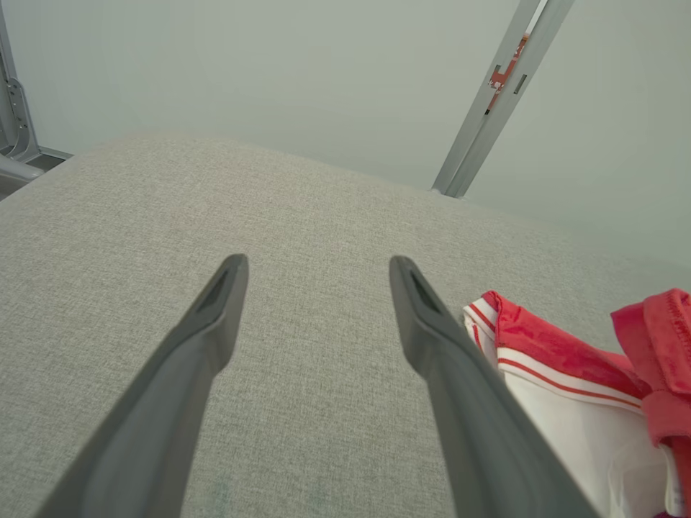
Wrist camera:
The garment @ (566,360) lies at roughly 26.0 cm from the camera.
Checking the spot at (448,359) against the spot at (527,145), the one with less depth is the spot at (448,359).
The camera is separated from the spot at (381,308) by 27.7 cm.
